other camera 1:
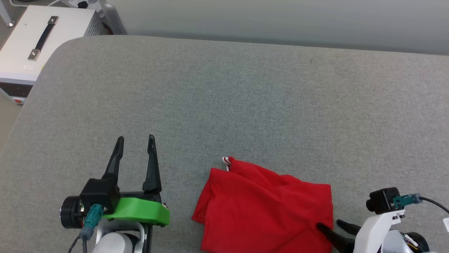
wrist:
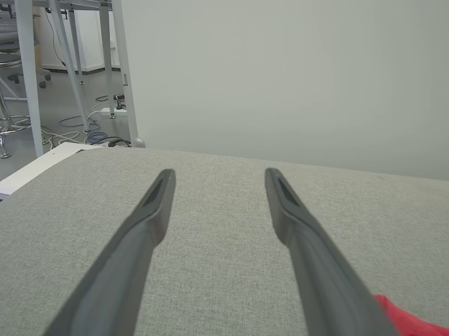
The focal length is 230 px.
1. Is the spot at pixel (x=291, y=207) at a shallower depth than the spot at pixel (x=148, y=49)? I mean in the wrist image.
yes
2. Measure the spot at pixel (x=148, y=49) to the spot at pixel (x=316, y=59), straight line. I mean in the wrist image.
roughly 0.438m
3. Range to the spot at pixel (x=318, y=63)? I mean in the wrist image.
roughly 0.550m
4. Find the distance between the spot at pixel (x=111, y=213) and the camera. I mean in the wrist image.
roughly 0.303m
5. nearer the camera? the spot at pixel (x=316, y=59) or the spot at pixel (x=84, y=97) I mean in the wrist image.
the spot at pixel (x=316, y=59)
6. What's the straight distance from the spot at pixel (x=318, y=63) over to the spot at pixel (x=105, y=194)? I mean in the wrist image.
roughly 0.548m
